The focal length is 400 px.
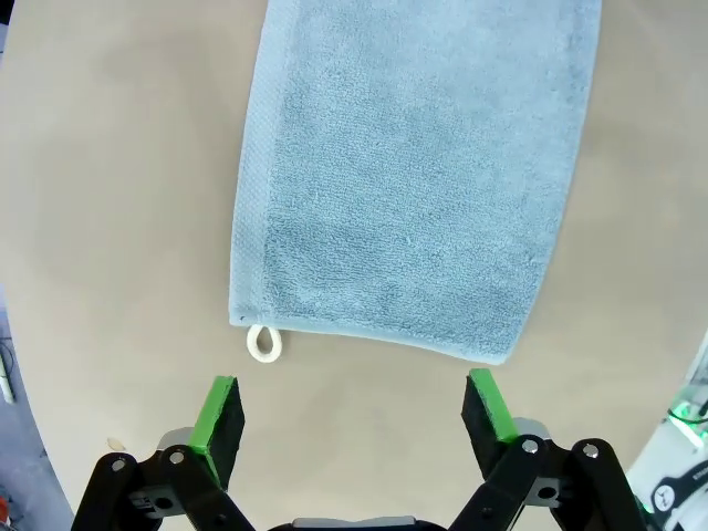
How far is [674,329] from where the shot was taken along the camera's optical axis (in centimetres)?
25.0

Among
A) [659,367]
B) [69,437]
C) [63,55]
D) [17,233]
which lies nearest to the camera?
[63,55]

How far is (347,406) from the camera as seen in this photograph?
0.264 meters

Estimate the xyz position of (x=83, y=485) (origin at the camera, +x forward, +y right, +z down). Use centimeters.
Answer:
(31.0, -28.4, 22.2)

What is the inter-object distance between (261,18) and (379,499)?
356 millimetres

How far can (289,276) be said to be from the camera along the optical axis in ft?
0.755

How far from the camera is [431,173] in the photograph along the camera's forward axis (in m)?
0.210

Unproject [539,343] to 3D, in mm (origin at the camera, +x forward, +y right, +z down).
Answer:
(249, 126, 48)

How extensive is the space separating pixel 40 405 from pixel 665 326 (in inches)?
21.30

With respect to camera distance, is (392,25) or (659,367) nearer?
(392,25)

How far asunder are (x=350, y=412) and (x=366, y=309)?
0.080 metres

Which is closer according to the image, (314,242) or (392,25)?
(392,25)

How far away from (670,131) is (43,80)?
41.7 cm

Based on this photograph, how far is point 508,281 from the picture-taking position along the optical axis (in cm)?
23.3

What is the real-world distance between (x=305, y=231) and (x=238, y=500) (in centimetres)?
24.9

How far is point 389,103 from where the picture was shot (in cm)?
19.7

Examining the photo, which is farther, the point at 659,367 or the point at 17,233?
the point at 659,367

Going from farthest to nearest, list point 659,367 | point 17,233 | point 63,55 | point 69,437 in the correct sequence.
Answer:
point 69,437
point 659,367
point 17,233
point 63,55

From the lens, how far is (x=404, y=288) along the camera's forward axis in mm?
234

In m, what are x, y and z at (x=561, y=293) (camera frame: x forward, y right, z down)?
(0.237, 0.135, 0.013)

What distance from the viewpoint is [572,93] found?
7.58 inches

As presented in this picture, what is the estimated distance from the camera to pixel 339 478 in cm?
29.1

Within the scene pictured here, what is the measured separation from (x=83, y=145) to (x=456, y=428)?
318 millimetres
